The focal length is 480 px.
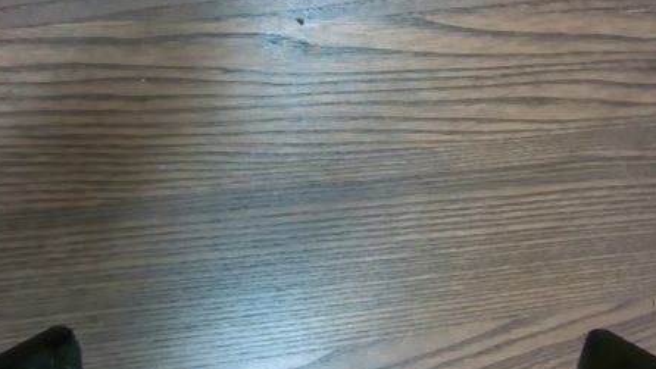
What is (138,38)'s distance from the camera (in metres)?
0.190

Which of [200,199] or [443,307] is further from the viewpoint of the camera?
[443,307]

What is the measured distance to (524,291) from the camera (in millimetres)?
267

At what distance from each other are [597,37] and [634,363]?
0.205 m

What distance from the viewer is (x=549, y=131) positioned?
9.54 inches

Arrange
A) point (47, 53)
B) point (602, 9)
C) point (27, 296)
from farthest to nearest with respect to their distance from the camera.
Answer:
1. point (602, 9)
2. point (27, 296)
3. point (47, 53)

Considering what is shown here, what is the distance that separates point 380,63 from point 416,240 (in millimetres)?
89

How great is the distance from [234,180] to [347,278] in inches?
2.99

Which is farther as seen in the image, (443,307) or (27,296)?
(443,307)

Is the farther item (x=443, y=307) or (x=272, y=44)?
(x=443, y=307)

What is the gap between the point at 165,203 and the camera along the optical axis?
0.209m

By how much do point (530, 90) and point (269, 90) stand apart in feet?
0.416

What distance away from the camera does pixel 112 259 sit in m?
0.210

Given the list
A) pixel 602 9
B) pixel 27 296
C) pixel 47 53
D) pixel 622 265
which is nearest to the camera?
pixel 47 53

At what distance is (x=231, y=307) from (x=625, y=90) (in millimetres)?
228

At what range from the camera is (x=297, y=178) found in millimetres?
220

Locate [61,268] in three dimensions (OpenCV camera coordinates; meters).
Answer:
(-0.117, 0.037, 0.206)

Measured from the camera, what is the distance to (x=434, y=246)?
24.6cm

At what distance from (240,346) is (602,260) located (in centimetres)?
20.7

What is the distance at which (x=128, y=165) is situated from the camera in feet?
0.660

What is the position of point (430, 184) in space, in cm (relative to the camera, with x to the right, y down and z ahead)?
(5.0, 0.0, 23.5)

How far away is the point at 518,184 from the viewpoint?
246 millimetres

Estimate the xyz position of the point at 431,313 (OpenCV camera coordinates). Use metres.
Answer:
(0.055, 0.069, 0.256)
